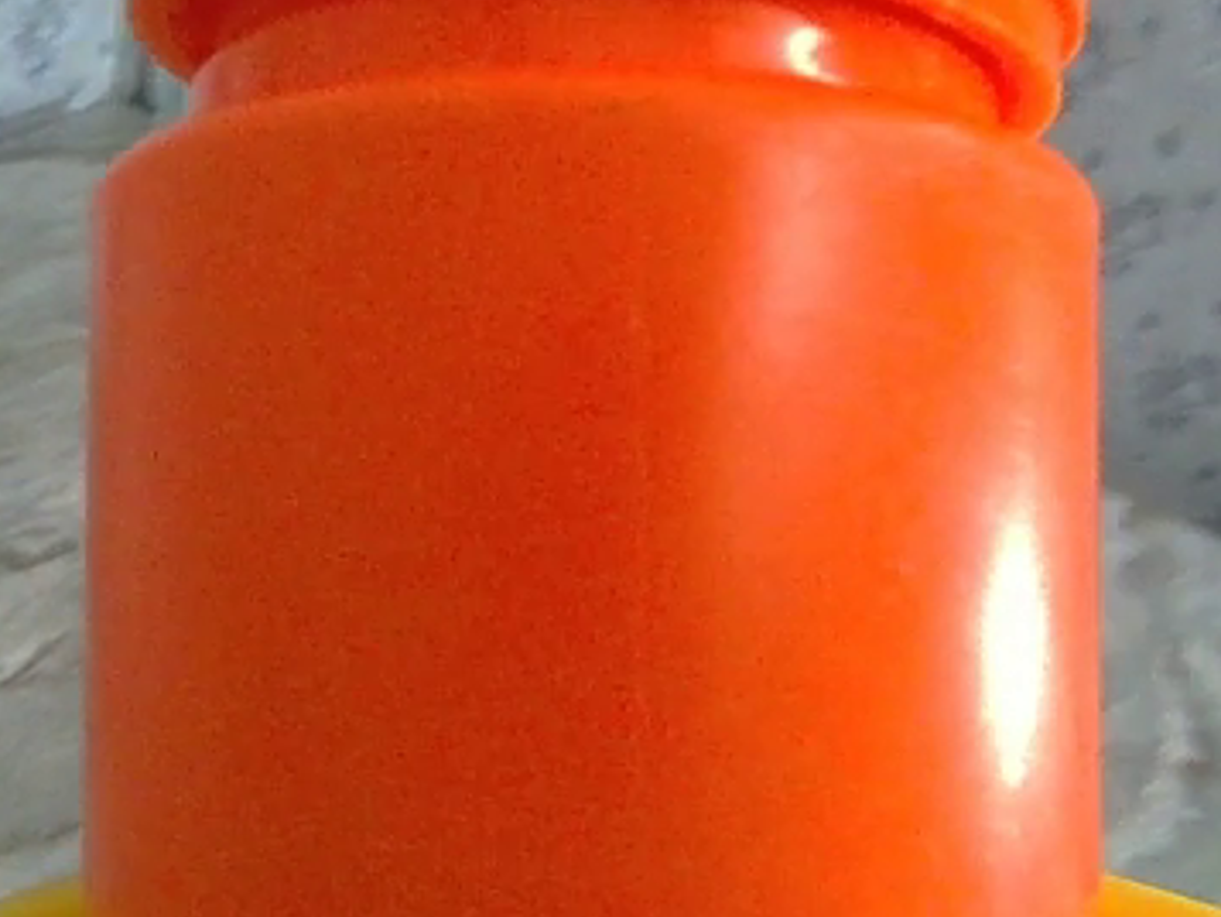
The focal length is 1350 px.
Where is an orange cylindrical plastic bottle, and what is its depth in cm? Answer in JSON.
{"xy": [593, 473], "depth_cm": 5.1}
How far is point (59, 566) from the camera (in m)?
0.43
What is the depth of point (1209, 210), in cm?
63.4
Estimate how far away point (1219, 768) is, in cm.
48.1
